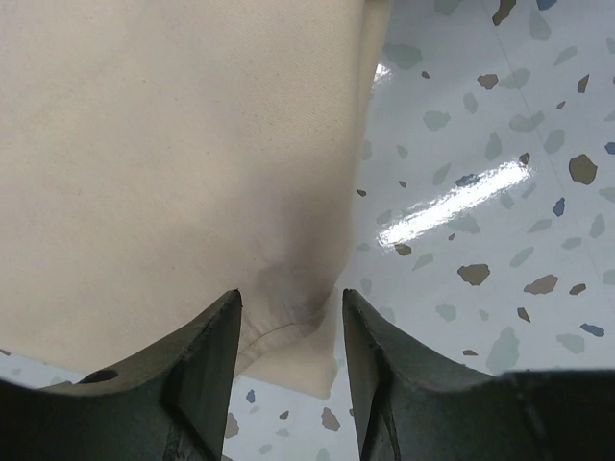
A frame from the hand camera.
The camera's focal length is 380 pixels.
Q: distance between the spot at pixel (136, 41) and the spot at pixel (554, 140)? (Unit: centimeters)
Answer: 23 centimeters
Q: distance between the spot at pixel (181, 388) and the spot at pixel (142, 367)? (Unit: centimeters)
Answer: 1 centimeter
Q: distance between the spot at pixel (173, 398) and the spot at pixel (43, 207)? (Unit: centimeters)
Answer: 16 centimeters
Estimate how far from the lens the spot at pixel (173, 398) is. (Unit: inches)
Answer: 3 inches
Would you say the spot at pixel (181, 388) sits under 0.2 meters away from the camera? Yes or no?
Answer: Yes
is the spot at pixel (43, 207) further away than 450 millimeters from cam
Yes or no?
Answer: No
